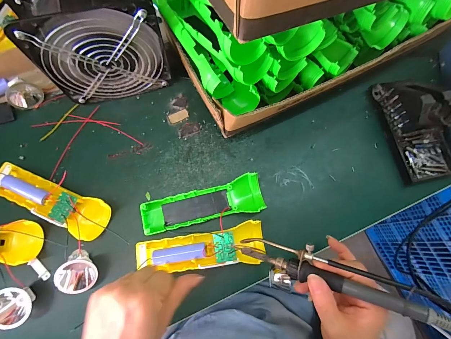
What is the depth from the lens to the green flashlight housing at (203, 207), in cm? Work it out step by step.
Opposite edges: (141, 219), (260, 190)
Actual size across the view ≈ 16.7 cm
Size in pixels = √((260 - 141)² + (219 - 190)²) = 122 px
Focal length ≈ 250 px
Depth = focal length · actual size / size in pixels = 250 · 16.7 / 122 = 34.2 cm
